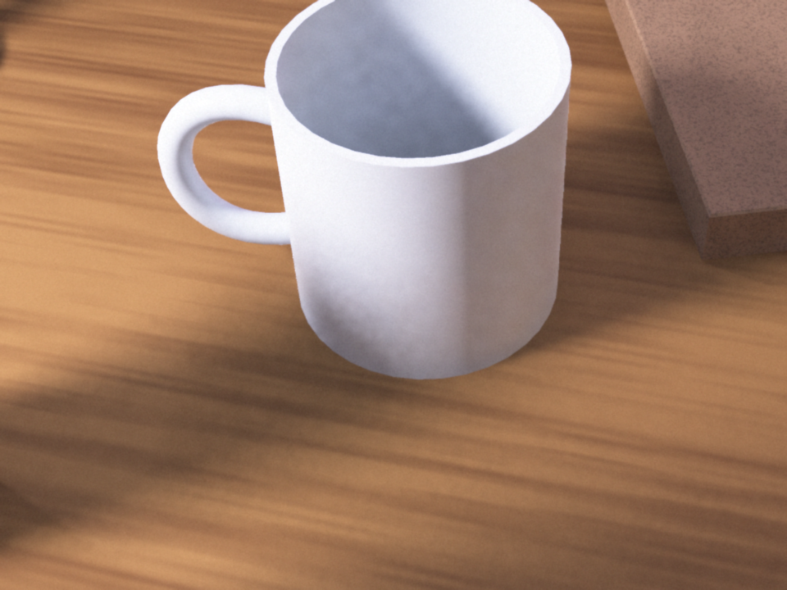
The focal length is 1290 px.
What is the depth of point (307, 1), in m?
0.511
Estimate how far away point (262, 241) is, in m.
0.395
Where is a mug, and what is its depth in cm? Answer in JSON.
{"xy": [402, 225], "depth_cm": 33.4}
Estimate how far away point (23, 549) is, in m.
0.349
